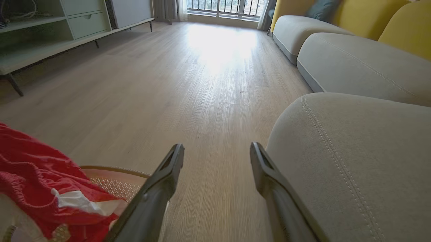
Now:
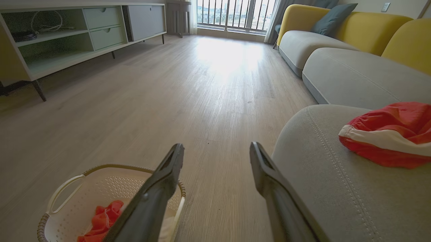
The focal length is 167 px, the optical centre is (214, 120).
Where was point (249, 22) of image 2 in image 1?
[241, 7]
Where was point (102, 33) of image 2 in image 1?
[82, 20]
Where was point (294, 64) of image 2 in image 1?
[288, 51]
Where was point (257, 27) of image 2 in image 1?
[250, 13]
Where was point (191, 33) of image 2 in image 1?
[181, 19]
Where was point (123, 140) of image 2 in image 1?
[106, 136]
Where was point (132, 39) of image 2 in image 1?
[116, 27]
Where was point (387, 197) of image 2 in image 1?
[400, 204]
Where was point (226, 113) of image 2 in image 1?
[218, 104]
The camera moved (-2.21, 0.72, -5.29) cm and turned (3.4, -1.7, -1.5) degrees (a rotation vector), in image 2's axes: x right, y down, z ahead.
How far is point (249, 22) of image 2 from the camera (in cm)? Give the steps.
Match in image 1: (241, 7)
Lens distortion: small
Corrected for the turn = (241, 7) rotated by (-3.4, 1.7, 1.5) degrees = (248, 21)
Disparity in x = 248 - 249 = -1 px, too small to triangulate
Estimated depth ≈ 355.4 cm
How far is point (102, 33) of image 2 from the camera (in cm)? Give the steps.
Match in image 1: (82, 20)
Lens distortion: too large to triangulate
Estimated depth ≈ 134.3 cm
